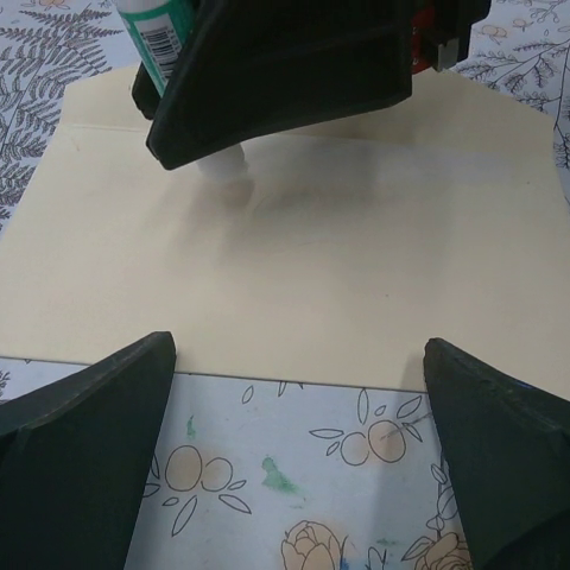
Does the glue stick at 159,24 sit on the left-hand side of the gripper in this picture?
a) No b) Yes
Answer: b) Yes
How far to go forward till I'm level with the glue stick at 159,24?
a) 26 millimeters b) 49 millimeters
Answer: b) 49 millimeters
